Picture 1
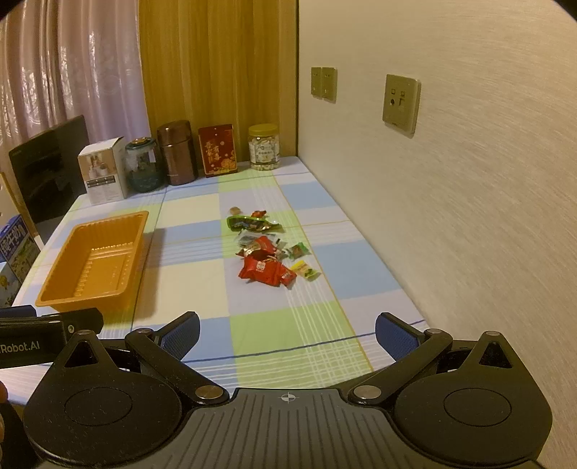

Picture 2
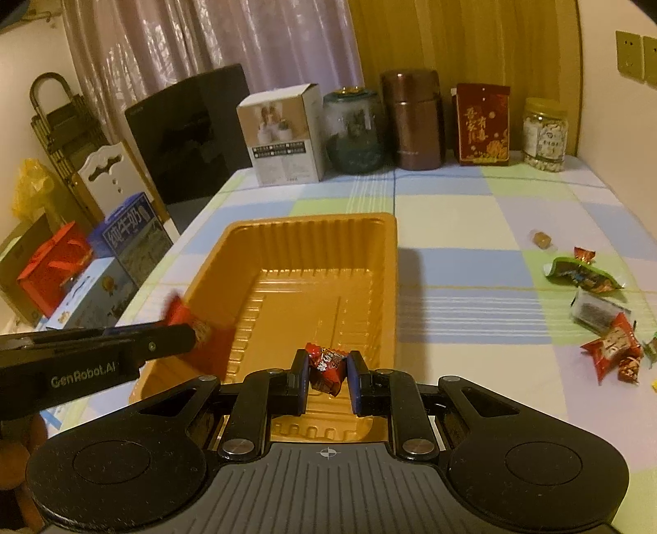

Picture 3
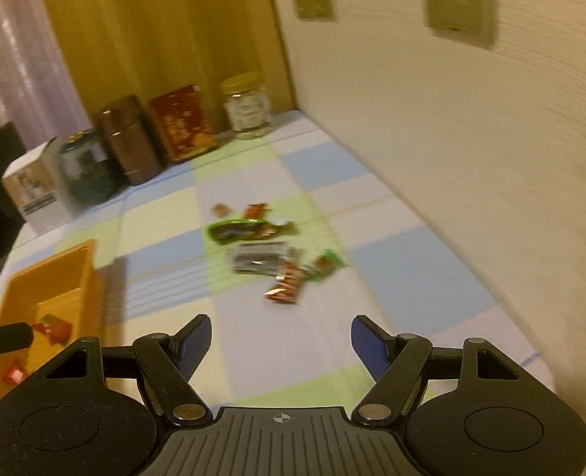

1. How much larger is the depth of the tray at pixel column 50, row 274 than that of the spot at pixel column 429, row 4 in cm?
About 19.6cm.
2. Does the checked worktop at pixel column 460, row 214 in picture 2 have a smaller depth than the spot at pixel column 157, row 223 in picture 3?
Yep.
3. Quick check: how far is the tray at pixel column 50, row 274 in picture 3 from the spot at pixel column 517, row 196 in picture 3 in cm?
About 64.6cm.
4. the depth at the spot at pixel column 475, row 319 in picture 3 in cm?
About 28.6cm.
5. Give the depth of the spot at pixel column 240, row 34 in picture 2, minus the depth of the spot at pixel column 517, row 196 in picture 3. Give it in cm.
86.9cm.
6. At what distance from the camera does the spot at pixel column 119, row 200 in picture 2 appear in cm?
About 114.2cm.
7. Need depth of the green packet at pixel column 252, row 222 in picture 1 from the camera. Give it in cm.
About 57.5cm.
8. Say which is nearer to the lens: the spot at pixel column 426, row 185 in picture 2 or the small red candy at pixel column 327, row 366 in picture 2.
The small red candy at pixel column 327, row 366 in picture 2.
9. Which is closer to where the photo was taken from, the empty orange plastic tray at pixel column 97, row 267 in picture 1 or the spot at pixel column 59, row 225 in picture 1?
The empty orange plastic tray at pixel column 97, row 267 in picture 1.
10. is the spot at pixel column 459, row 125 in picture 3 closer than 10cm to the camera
Nope.
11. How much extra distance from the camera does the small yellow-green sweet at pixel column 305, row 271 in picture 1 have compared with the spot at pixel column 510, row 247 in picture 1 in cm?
About 25.5cm.
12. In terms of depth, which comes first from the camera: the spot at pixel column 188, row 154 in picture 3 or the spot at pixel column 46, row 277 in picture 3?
The spot at pixel column 46, row 277 in picture 3.
